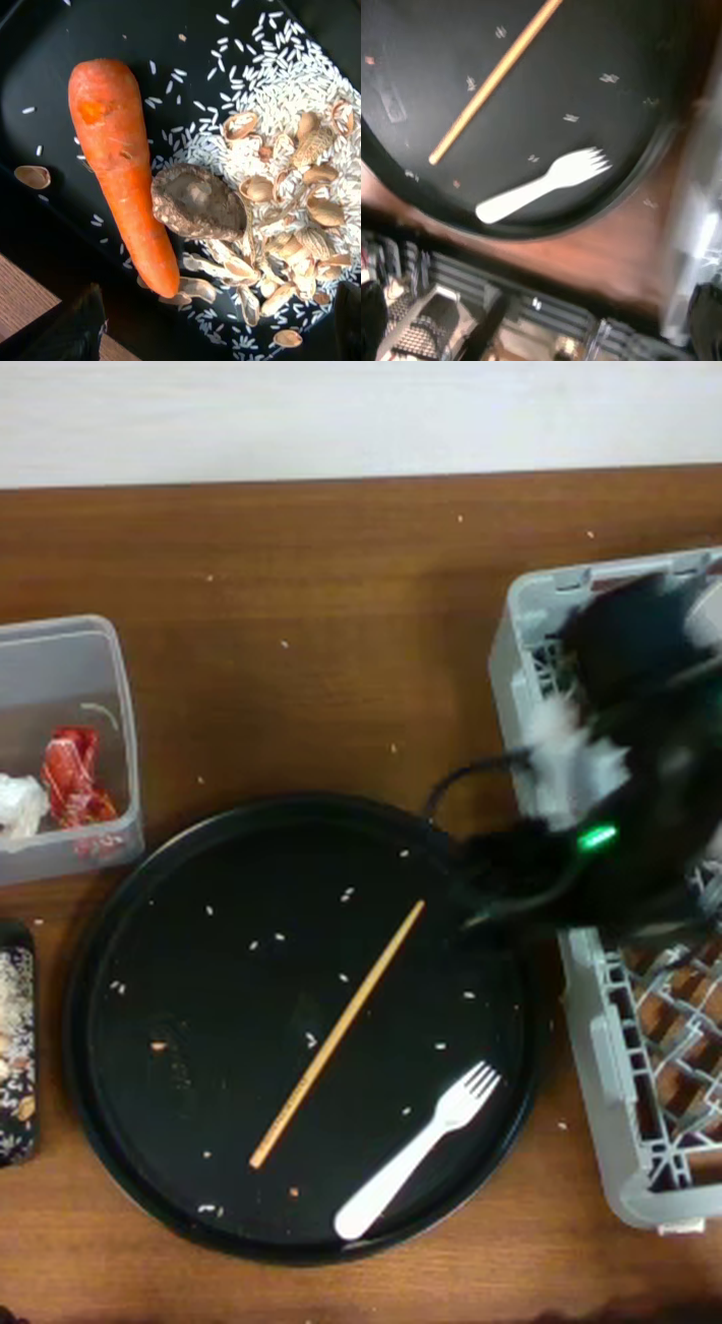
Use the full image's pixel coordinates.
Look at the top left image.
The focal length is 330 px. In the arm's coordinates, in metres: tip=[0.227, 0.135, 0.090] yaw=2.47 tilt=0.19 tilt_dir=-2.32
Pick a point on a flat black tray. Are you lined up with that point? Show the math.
Flat black tray: at (7, 61)
Spot straight below the gripper: (217, 211)
Error right in the image: about -0.107 m
Error up in the image: about 0.072 m
Image right, in the arm's axes = (cos(yaw), sin(yaw)) = (cos(2.47), sin(2.47)) = (-0.783, 0.622)
Image up, in the arm's axes = (-sin(yaw), cos(yaw)) = (-0.622, -0.783)
Move = error right * image right + error up * image up = -0.107 * (-0.783, 0.622) + 0.072 * (-0.622, -0.783) = (0.039, -0.123) m
Target = tip + move = (0.227, 0.135) + (0.039, -0.123) = (0.266, 0.012) m
Length of the move = sqrt(0.039^2 + (-0.123)^2) = 0.129 m
Lined up (within 0.02 m)? 0.129 >= 0.02, so no
